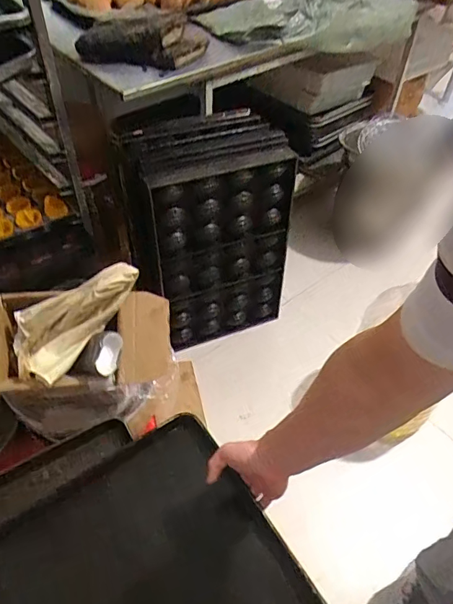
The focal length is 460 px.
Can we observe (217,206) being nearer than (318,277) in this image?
Yes

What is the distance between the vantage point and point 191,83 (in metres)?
1.226

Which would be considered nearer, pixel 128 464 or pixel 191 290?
pixel 128 464

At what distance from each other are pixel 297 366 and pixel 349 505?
56.8 centimetres

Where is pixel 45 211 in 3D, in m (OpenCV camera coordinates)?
(-0.505, -0.252, 1.288)

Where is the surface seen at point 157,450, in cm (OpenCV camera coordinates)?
(-12.0, 25.6, 79.7)

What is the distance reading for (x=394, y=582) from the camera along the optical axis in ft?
3.571

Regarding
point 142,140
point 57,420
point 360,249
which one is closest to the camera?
point 57,420

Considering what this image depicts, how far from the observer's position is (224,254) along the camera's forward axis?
4.369 ft

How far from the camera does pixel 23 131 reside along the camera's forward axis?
1248 millimetres

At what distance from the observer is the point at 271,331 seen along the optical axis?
5.354 ft

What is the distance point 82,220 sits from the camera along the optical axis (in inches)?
53.14

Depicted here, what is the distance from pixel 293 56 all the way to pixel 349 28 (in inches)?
8.36

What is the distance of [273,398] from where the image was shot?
167.9 cm

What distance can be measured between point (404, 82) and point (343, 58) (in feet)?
1.251

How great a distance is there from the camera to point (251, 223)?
1.300m

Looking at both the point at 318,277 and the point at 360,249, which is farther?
the point at 360,249

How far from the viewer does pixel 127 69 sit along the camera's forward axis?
114.5cm

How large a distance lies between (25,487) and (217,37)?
1261 millimetres

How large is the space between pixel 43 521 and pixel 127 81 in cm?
100.0

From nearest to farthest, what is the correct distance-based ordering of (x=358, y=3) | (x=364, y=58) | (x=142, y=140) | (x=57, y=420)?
(x=57, y=420)
(x=142, y=140)
(x=358, y=3)
(x=364, y=58)

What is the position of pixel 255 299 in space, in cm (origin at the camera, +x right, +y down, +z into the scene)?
(9.5, -0.8, 150.7)

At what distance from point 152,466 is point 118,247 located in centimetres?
85.4
